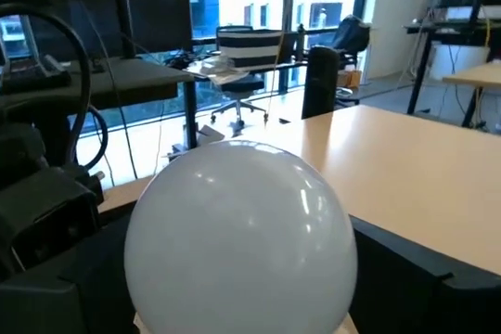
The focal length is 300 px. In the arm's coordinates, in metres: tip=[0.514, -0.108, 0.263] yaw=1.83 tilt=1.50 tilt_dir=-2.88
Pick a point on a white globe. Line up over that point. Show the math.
White globe: pixel (239, 260)
Spot straight below the gripper: below the image
Error right in the image: about -0.004 m
Error up in the image: about -0.042 m, after correcting for the viewing angle (in raw pixels, the point is above the landing spot)
Image right, in the arm's axes = (cos(yaw), sin(yaw)) = (cos(1.83), sin(1.83)) = (-0.256, 0.967)
Image up, in the arm's axes = (-sin(yaw), cos(yaw)) = (-0.967, -0.256)
Move = error right * image right + error up * image up = -0.004 * (-0.256, 0.967) + (-0.042) * (-0.967, -0.256) = (0.042, 0.007) m
Goal = tip + move = (0.514, -0.108) + (0.042, 0.007) = (0.556, -0.101) m
Length of the move = sqrt(0.042^2 + 0.007^2) = 0.043 m
Lined up already (within 0.02 m)? 0.043 >= 0.02, so no
